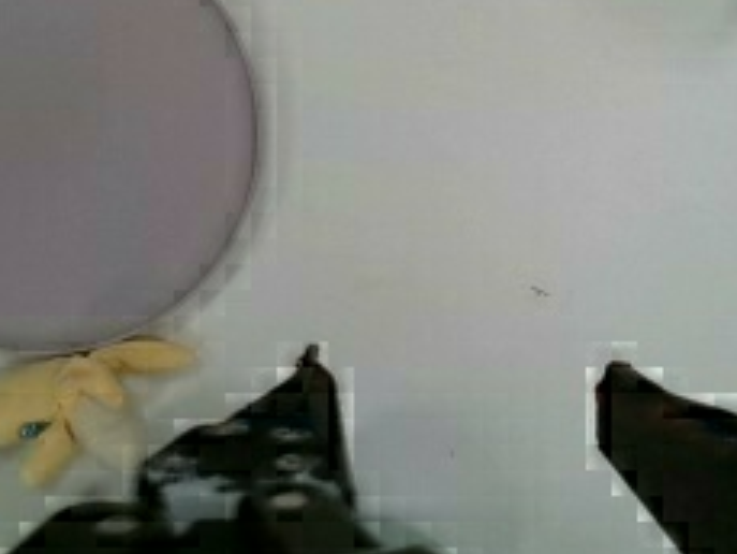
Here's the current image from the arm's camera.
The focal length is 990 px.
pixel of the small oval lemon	Not in the image.
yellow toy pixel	<65, 397>
